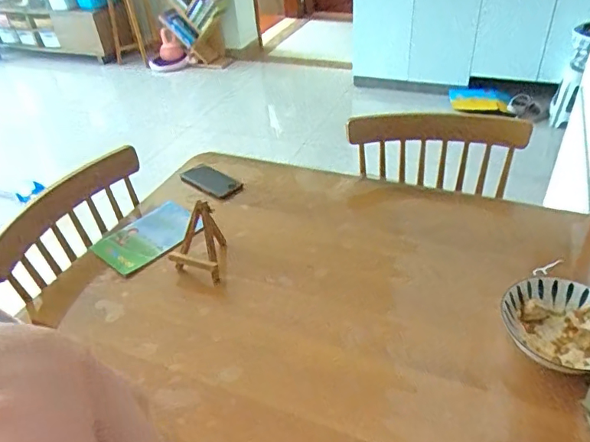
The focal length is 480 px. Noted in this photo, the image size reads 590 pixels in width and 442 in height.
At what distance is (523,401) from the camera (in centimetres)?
67.8

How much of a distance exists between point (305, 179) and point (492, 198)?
1.431 feet

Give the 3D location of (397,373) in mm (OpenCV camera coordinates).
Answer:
(153, 228, 722)

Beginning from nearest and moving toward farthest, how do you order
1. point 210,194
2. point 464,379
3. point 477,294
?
point 464,379 < point 477,294 < point 210,194

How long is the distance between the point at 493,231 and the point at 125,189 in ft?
2.632

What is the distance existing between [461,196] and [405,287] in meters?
0.366

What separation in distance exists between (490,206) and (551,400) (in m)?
0.519

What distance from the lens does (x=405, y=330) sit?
80.2 centimetres

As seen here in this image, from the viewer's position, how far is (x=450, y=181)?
1.153m

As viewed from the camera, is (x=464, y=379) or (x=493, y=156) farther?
(x=493, y=156)

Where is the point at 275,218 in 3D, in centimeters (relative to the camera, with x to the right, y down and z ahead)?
(-4.3, -0.6, 105.6)

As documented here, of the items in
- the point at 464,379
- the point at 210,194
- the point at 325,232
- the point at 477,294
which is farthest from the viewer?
the point at 210,194

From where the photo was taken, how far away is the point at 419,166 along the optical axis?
115.7 cm

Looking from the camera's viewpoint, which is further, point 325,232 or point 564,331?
point 325,232

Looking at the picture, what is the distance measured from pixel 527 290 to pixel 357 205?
42.4 cm

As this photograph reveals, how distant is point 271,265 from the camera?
3.080ft

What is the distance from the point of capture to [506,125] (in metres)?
1.121

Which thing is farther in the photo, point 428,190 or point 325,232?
point 428,190

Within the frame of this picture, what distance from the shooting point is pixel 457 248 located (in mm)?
972

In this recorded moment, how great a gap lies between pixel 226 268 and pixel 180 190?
0.869ft

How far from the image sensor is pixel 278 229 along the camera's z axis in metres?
1.024

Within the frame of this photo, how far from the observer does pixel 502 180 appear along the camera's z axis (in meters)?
1.129

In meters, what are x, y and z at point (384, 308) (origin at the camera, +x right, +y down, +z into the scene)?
(0.156, 0.152, 0.843)
